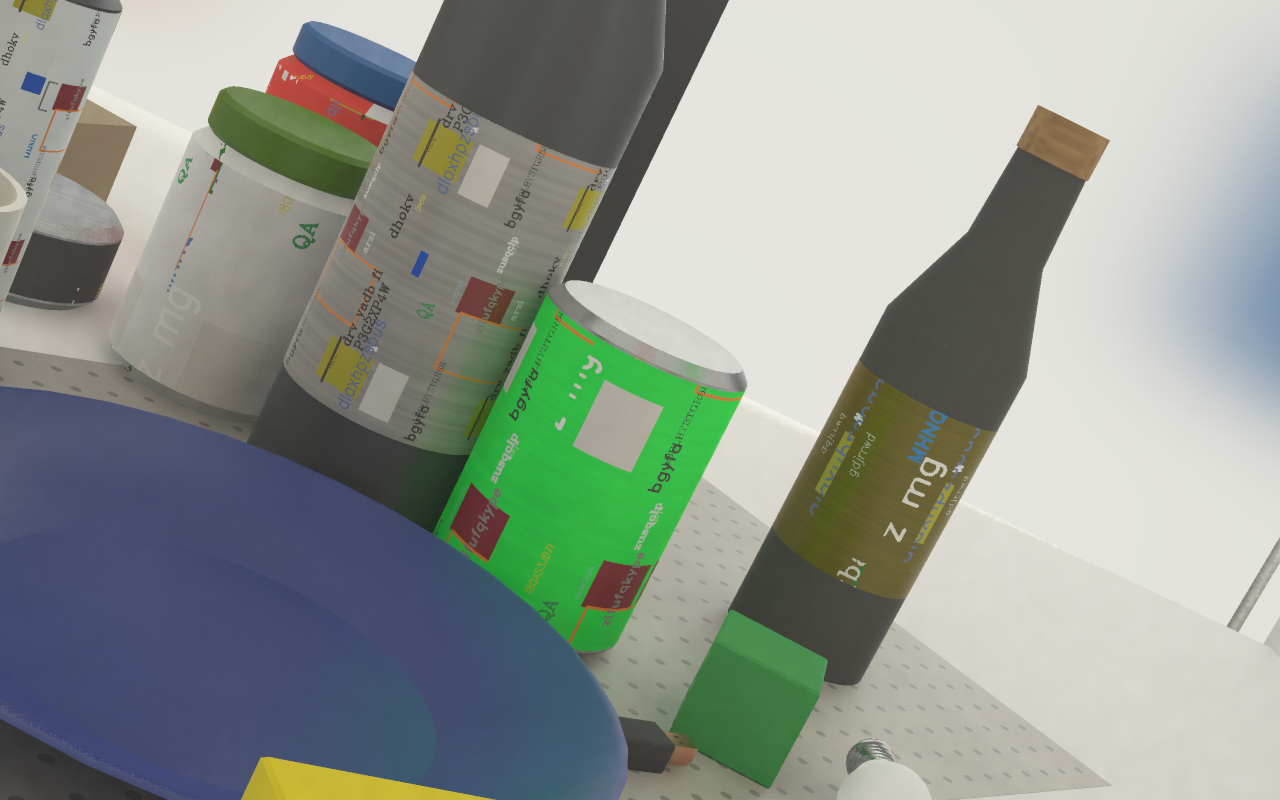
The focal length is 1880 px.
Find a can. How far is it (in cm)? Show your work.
Pixel: (592, 457)
Edges: (517, 594), (662, 311)
Size in the image = sqrt((662 - 517)**2 + (594 - 311)**2) = 318 px
Actual size ~ 10.9 cm
Depth = focal length * actual size / size in the image = 1880 * 10.9 / 318 = 64.4 cm
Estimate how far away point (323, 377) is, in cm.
62.6
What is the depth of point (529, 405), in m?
0.611
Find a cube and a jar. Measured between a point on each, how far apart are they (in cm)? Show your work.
Cube: pixel (750, 698), depth ~ 60.0 cm
Jar: pixel (238, 252), depth ~ 66.4 cm
Gap across the image ~ 23.1 cm
Depth gap = 66.4 - 60.0 = 6.4 cm
Total distance = sqrt(gap across the image**2 + depth gap**2) = sqrt(23.1**2 + 6.4**2) = 24.0 cm
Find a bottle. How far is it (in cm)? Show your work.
Pixel: (917, 415)
Edges: (862, 354), (999, 427)
Size in the image = sqrt((999 - 862)**2 + (427 - 354)**2) = 155 px
Actual size ~ 5.8 cm
Depth = focal length * actual size / size in the image = 1880 * 5.8 / 155 = 70.3 cm
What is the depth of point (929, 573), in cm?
95.8
